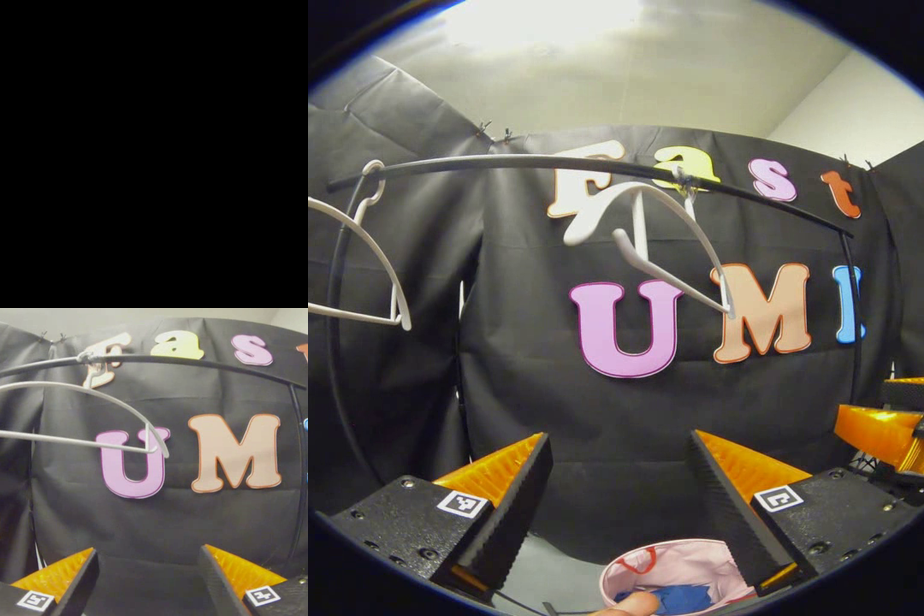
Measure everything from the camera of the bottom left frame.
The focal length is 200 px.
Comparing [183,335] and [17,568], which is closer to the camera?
[17,568]

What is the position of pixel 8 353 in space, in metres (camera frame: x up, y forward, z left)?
(0.608, 0.576, 0.684)

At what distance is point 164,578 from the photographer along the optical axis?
629 millimetres

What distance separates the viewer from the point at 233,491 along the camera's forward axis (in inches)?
24.94

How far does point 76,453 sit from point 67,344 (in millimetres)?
791

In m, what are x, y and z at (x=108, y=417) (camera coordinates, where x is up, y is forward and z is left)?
(0.206, 0.752, 0.181)

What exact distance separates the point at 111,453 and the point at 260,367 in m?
0.784

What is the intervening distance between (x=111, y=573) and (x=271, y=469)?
0.780 m

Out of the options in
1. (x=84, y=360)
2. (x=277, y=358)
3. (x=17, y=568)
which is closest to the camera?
(x=84, y=360)

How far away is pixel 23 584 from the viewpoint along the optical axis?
70 millimetres

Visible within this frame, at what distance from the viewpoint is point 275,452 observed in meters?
0.612

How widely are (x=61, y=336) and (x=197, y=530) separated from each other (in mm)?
1424

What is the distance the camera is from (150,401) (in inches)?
28.23

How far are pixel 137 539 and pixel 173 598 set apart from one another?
1.142 feet

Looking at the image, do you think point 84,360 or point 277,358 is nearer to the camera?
point 84,360

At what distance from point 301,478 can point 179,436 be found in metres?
0.441

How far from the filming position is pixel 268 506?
59.9 cm

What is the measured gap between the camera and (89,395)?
78.0 cm

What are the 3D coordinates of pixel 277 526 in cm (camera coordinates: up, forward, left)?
(-26.6, 58.1, -46.8)

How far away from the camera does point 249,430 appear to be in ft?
2.079

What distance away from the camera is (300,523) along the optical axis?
34.3cm

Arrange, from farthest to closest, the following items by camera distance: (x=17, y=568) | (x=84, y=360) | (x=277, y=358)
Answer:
(x=277, y=358) → (x=17, y=568) → (x=84, y=360)
